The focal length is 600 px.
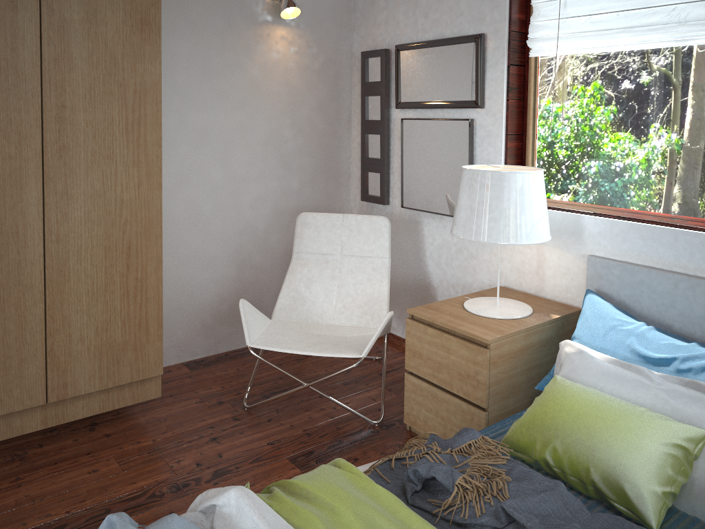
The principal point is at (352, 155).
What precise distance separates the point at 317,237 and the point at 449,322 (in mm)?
1012

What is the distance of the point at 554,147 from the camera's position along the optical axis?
2.79m

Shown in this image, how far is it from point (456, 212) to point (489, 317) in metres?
0.43

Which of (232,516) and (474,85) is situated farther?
(474,85)

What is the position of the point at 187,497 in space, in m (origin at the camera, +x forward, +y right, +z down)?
(2.04, -0.56, 1.16)

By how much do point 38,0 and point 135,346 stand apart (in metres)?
1.37

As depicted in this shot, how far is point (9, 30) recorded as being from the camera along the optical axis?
2080mm

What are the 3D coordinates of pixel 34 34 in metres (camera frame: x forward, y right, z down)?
(2.13, -1.13, -0.43)

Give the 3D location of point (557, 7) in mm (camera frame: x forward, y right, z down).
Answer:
(2723, 928, -668)

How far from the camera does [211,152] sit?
10.5 feet

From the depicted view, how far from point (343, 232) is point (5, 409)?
1.62 m

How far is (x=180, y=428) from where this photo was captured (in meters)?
2.50

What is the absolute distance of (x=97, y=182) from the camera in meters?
2.29

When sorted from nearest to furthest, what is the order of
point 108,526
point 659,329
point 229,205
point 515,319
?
1. point 108,526
2. point 659,329
3. point 515,319
4. point 229,205

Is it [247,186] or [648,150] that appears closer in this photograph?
[648,150]

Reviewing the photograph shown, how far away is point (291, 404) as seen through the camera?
8.92 ft

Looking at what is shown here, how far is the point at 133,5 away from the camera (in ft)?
7.65

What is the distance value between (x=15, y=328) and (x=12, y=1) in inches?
45.4

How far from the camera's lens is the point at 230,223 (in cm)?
330

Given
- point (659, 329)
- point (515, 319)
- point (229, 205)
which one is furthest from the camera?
point (229, 205)

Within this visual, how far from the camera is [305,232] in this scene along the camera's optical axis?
3.14 metres

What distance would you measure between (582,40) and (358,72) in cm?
146

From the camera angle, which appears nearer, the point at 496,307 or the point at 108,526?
the point at 108,526
